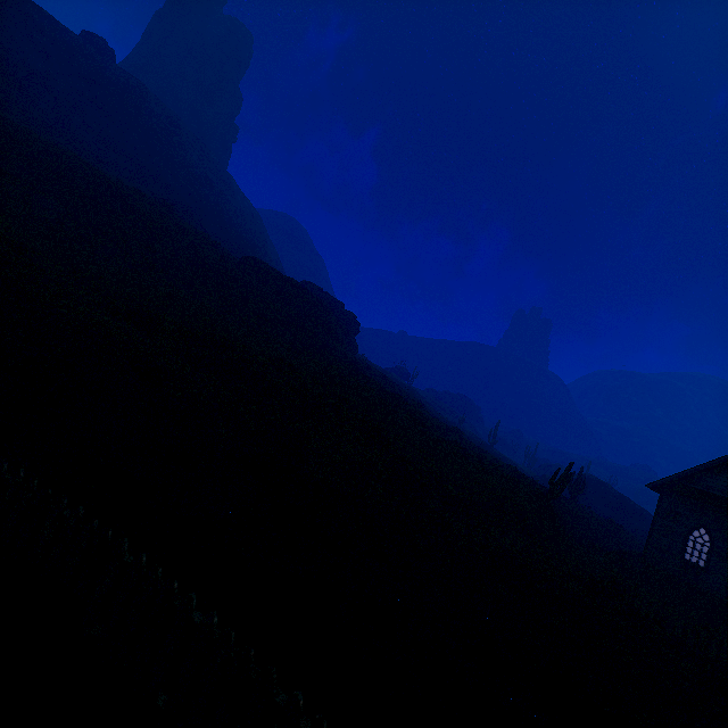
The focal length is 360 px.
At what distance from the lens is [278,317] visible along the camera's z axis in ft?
93.6

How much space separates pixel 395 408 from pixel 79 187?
25.1 meters

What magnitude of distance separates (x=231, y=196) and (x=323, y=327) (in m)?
33.3

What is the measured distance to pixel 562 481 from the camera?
21047 mm

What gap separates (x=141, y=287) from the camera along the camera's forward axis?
1980 centimetres

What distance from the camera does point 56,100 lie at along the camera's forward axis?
3422cm

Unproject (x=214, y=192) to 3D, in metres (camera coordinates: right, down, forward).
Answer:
(-21.47, -24.57, 52.25)

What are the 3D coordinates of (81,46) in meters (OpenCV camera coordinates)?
(-30.26, -34.04, 38.97)

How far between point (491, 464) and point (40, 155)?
35874mm

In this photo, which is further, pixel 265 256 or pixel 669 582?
pixel 265 256

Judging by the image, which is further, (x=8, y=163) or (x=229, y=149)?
(x=229, y=149)

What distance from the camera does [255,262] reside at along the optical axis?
124 feet

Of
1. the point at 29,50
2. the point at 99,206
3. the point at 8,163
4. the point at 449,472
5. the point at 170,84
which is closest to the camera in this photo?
the point at 449,472

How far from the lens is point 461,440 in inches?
1344

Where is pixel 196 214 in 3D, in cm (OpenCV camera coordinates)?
(-1998, -1781, 4334)

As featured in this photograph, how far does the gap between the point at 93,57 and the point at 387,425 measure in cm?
5225

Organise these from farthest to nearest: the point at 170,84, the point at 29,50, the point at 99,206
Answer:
the point at 170,84 → the point at 29,50 → the point at 99,206

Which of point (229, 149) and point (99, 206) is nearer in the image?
point (99, 206)

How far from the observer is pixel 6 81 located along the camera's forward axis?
1185 inches

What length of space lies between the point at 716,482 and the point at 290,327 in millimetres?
27753

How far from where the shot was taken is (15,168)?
20016 millimetres

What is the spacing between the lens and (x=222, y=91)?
60.1m

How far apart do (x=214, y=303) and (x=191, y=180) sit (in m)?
31.6
